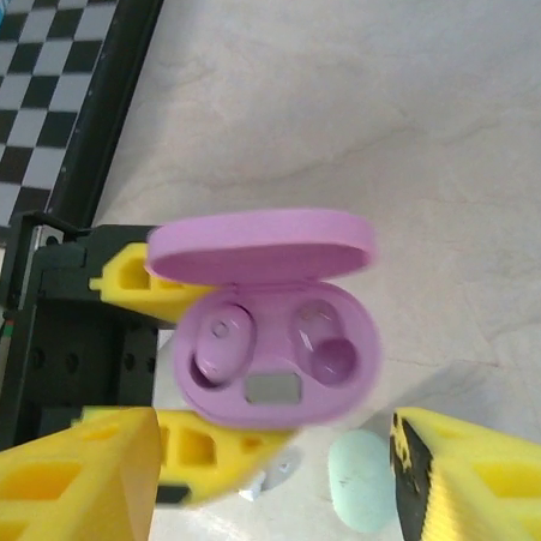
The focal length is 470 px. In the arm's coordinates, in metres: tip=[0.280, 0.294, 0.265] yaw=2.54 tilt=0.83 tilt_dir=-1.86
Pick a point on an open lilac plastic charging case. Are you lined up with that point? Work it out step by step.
Open lilac plastic charging case: at (272, 349)
Going straight down, the gripper lands at: (314, 426)
Error right in the image ~ -0.010 m
Error up in the image ~ 0.020 m
Image right, in the arm's axes = (cos(yaw), sin(yaw)) = (cos(2.54), sin(2.54)) = (-0.824, 0.566)
Image up, in the arm's axes = (-sin(yaw), cos(yaw)) = (-0.566, -0.824)
Move = error right * image right + error up * image up = -0.010 * (-0.824, 0.566) + 0.020 * (-0.566, -0.824) = (-0.003, -0.022) m
Goal = tip + move = (0.280, 0.294) + (-0.003, -0.022) = (0.277, 0.272) m
Length of the move = sqrt((-0.003)**2 + (-0.022)**2) = 0.022 m
Lined up (within 0.02 m)? 0.022 >= 0.02, so no
